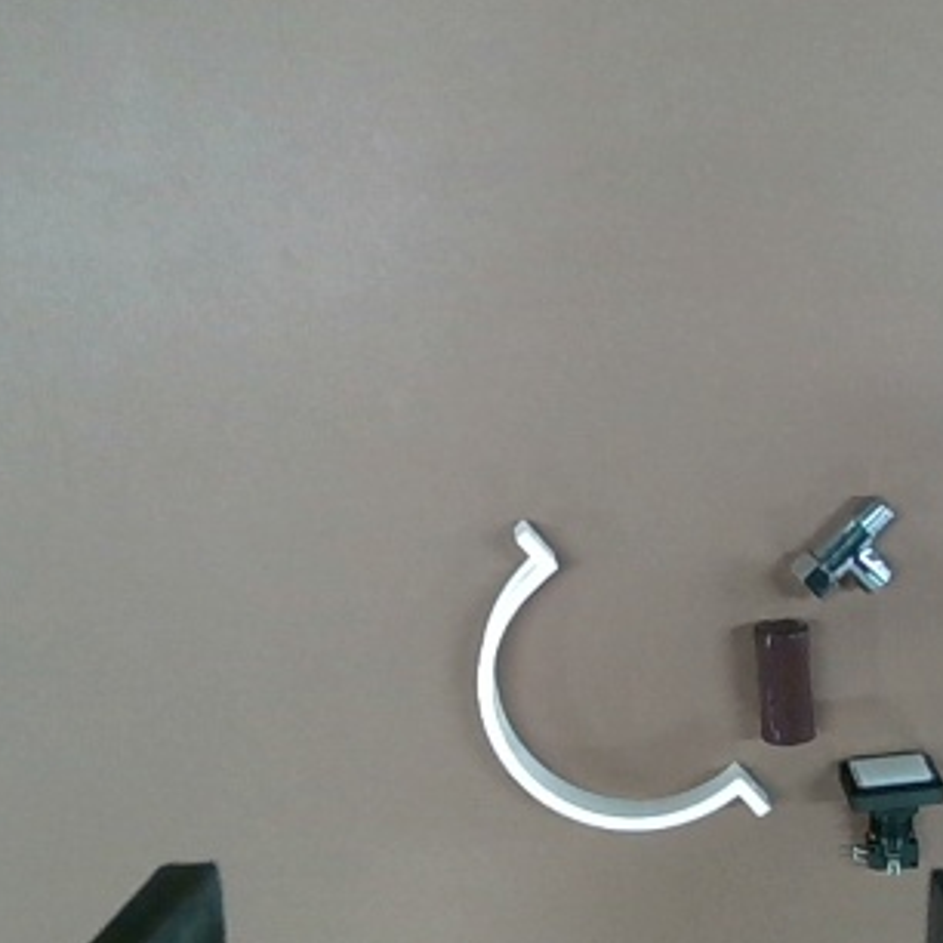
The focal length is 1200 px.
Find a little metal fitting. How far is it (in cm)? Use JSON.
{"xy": [842, 556], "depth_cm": 61.3}
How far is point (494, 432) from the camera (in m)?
0.612
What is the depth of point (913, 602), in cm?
63.8
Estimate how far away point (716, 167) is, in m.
0.596
